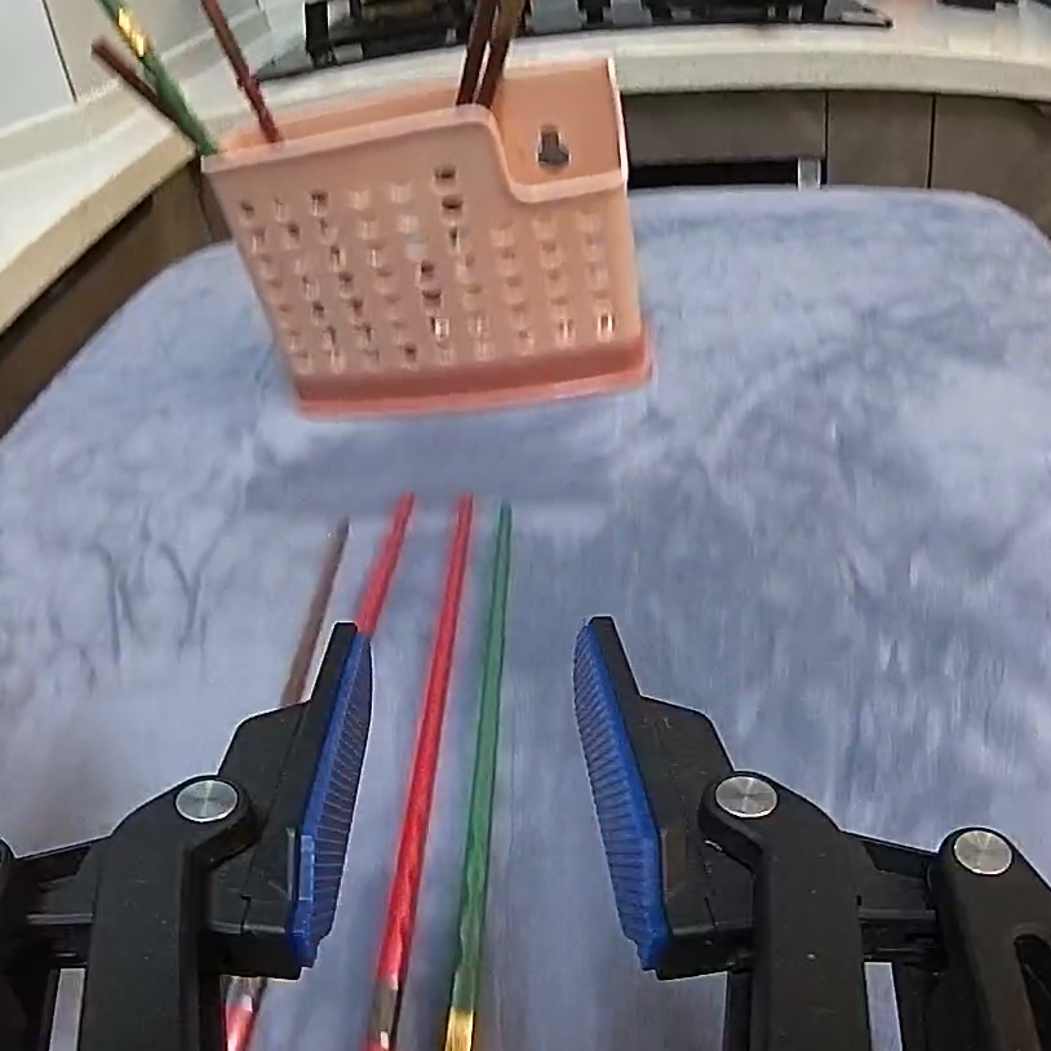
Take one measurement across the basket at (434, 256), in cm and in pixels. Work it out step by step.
Actual span ≈ 15.9 cm
Edge pixels: (405, 89), (452, 409)
Span in pixels = √((452 - 405)² + (409 - 89)²) = 323 px
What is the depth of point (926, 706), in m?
0.217
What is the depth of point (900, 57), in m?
0.625
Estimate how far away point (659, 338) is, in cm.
40.3
